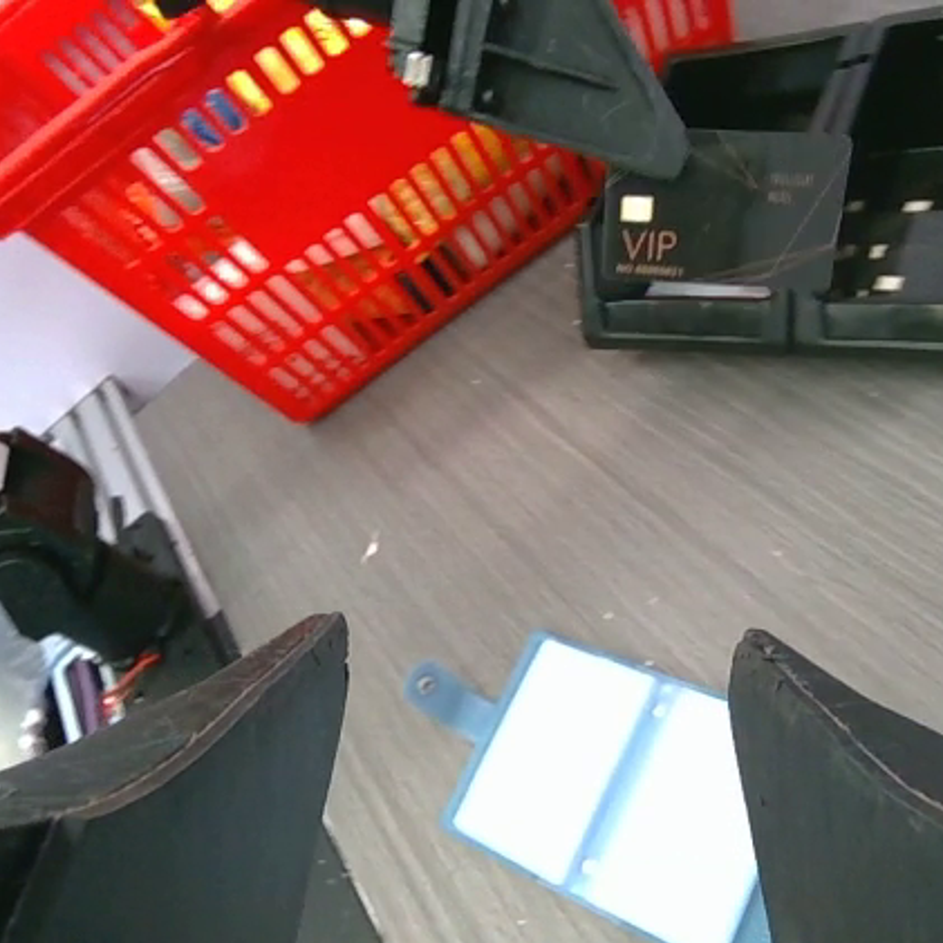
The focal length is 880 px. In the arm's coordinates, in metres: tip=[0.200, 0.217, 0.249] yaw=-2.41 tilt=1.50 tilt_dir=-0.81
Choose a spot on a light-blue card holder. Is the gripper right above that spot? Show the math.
Light-blue card holder: at (599, 785)
Where the gripper would land: (800, 921)
Error right in the image ≈ -0.074 m
Error up in the image ≈ 0.060 m
Image right, in the arm's axes = (cos(yaw), sin(yaw)) = (cos(-2.41), sin(-2.41)) = (-0.744, -0.668)
Image up, in the arm's axes = (-sin(yaw), cos(yaw)) = (0.668, -0.744)
Move = error right · image right + error up · image up = -0.074 · (-0.744, -0.668) + 0.060 · (0.668, -0.744) = (0.095, 0.005) m
Goal = tip + move = (0.200, 0.217) + (0.095, 0.005) = (0.295, 0.222) m
Distance to move = √(0.095² + 0.005²) = 0.095 m
Lined up (within 0.02 m)? 0.095 ≥ 0.02, so no
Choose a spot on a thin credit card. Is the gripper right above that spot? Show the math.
Thin credit card: at (749, 213)
Where the gripper would land: (800, 921)
Error right in the image ≈ 0.044 m (measured parallel to the ground, though from here the point appears left of the landing spot)
Error up in the image ≈ 0.218 m
Image right, in the arm's axes = (cos(yaw), sin(yaw)) = (cos(-2.41), sin(-2.41)) = (-0.744, -0.668)
Image up, in the arm's axes = (-sin(yaw), cos(yaw)) = (0.668, -0.744)
Move = error right · image right + error up · image up = 0.044 · (-0.744, -0.668) + 0.218 · (0.668, -0.744) = (0.113, -0.192) m
Goal = tip + move = (0.200, 0.217) + (0.113, -0.192) = (0.313, 0.025) m
Distance to move = √(0.113² + (-0.192)²) = 0.223 m
Lined up (within 0.02 m)? 0.223 ≥ 0.02, so no
